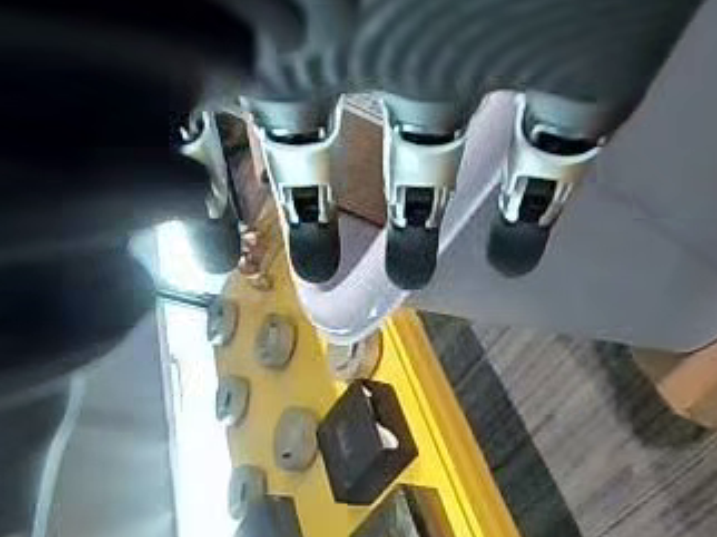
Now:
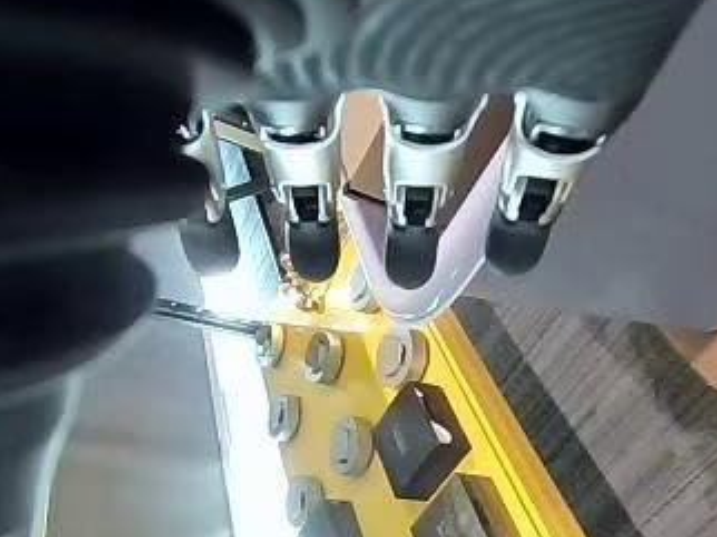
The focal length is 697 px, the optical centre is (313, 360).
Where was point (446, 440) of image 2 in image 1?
[392, 445]
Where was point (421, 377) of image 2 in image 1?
[372, 374]
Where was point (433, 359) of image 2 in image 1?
[385, 355]
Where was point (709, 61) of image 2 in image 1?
[705, 49]
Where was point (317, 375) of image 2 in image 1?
[267, 358]
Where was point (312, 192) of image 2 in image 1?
on the gripper
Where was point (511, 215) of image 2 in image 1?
on the gripper
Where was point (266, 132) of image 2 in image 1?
on the gripper
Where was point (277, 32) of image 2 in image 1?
on the gripper
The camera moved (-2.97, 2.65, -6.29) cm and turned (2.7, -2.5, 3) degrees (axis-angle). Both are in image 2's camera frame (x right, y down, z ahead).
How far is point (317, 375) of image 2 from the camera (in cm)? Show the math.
Same point in image 1: (267, 358)
Lens distortion: small
Corrected for the turn = (267, 358) rotated by (-2.7, 2.5, -3) degrees = (298, 392)
Shift in x = 298 − 317 = -19 px
Pixels from centre = 298 − 313 = -15 px
Depth = (focal length × move right − pixels from centre × move ahead) / shift = (697 × (-2.97) − (-15) × (-6.29)) / (-19) = (-2070.09 − 94.35) / (-19) = -2164.44 / (-19) = 113.9 cm
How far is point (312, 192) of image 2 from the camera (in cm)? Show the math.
Same point in image 1: it moves with the camera, so can't triangulate
Depth ≈ 15.6 cm
